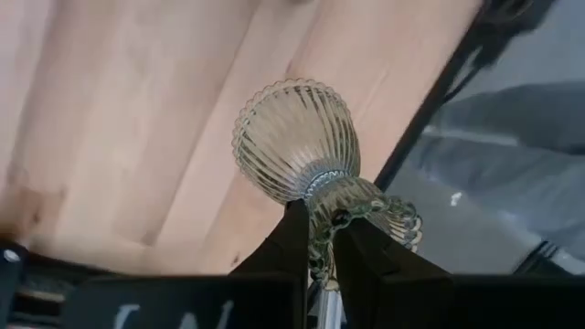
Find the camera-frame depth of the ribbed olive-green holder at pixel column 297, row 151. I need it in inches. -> 5 inches
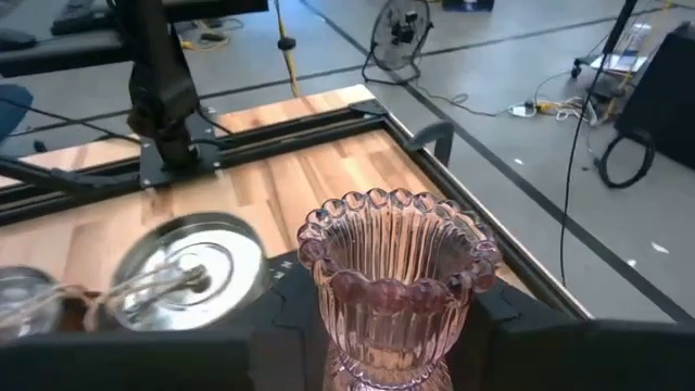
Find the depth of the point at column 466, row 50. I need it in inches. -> 132 inches
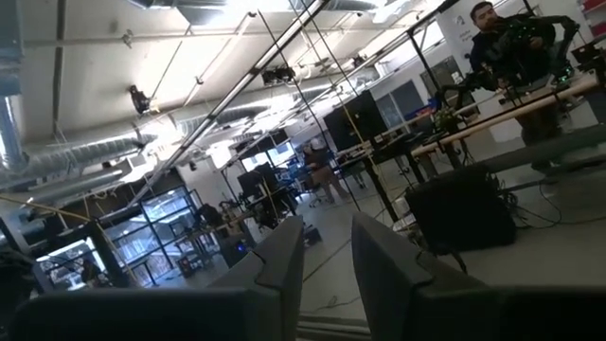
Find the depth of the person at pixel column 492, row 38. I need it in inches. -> 103 inches
